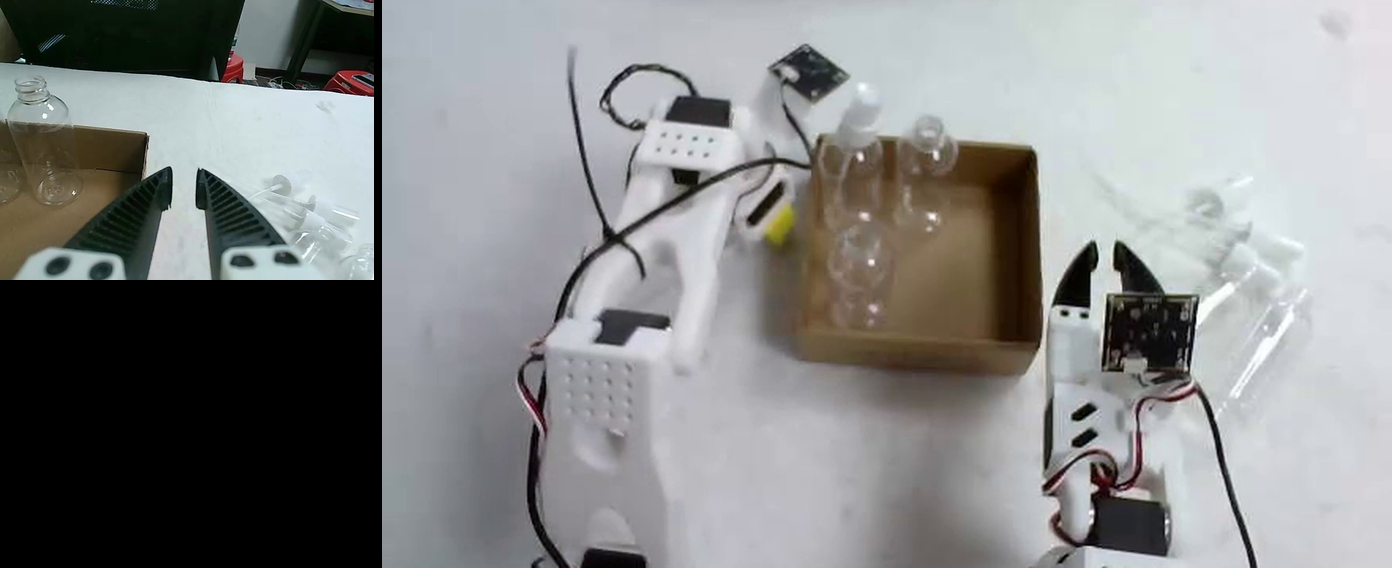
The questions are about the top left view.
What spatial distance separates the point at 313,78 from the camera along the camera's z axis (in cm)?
182.0

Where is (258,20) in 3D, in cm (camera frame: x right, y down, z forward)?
(45.4, -71.3, 163.9)

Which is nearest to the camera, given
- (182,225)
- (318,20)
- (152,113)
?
(182,225)

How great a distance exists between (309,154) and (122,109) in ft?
0.925

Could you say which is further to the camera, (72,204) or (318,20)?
(318,20)

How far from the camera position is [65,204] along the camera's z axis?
27.3 centimetres

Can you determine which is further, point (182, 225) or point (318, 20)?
point (318, 20)

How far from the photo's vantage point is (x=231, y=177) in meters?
0.320

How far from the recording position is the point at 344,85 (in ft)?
4.725

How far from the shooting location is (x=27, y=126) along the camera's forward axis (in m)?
0.209

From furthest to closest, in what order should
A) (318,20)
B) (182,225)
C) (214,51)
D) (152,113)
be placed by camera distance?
(318,20) > (214,51) > (152,113) > (182,225)

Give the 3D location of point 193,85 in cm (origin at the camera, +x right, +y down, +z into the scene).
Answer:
(1.7, -9.6, 49.2)

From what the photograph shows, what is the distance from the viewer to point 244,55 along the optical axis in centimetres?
179.4

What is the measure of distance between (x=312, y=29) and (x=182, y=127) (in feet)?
4.989

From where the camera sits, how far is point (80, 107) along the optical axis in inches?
16.33

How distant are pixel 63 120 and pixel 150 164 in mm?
129

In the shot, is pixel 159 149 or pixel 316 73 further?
pixel 316 73

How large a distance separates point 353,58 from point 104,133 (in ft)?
6.444

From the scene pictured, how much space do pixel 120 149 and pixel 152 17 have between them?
0.340 m

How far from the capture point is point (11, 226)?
9.97 inches

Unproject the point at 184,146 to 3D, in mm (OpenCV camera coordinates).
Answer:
(0, 13, 359)

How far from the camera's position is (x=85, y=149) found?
0.290 meters

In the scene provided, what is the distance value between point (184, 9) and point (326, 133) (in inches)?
13.30
